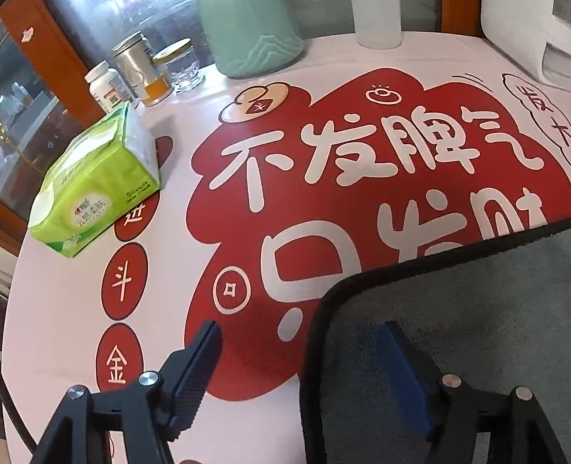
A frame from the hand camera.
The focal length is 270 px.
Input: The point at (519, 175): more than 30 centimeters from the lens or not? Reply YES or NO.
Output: NO.
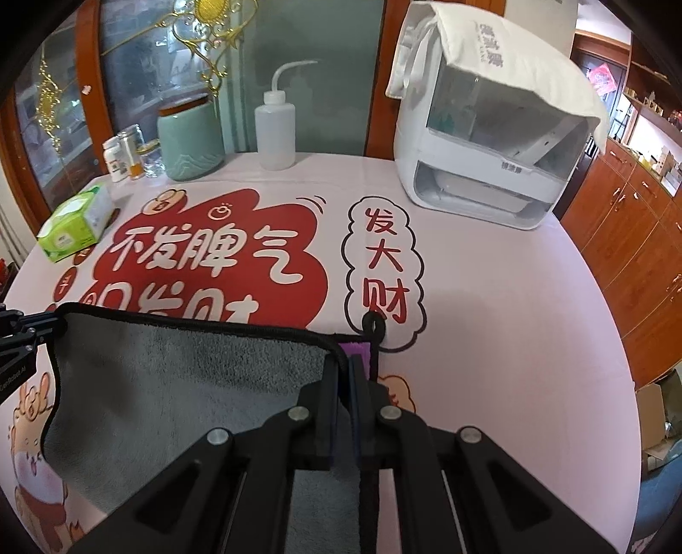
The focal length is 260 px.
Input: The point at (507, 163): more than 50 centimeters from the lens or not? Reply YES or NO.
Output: NO.
